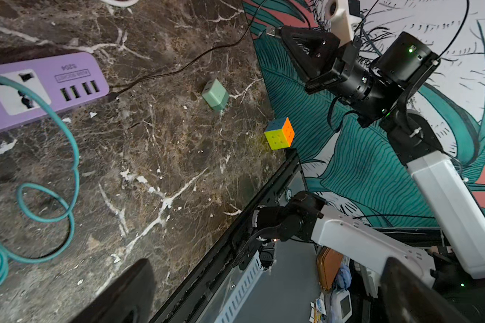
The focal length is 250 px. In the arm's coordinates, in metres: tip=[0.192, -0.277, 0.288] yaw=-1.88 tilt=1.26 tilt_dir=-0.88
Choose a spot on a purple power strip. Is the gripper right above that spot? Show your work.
Purple power strip: at (65, 77)
Going straight down, the gripper lands at: (9, 266)
Gap right in the picture ≈ -0.024 m (measured parallel to the ground, though from here the point appears right of the landing spot)
Gap up in the picture ≈ 0.164 m
Picture right, in the arm's axes = (cos(yaw), sin(yaw)) = (cos(-1.88), sin(-1.88)) = (-0.304, -0.953)
Picture up, in the arm's axes = (-sin(yaw), cos(yaw)) = (0.953, -0.304)
Move = gap right · picture right + gap up · picture up = -0.024 · (-0.304, -0.953) + 0.164 · (0.953, -0.304) = (0.164, -0.027) m
Target = tip + move = (0.192, -0.277) + (0.164, -0.027) = (0.356, -0.304) m
Distance to move = √(0.164² + (-0.027)²) = 0.166 m
Lined up (within 0.02 m)? 0.166 ≥ 0.02, so no
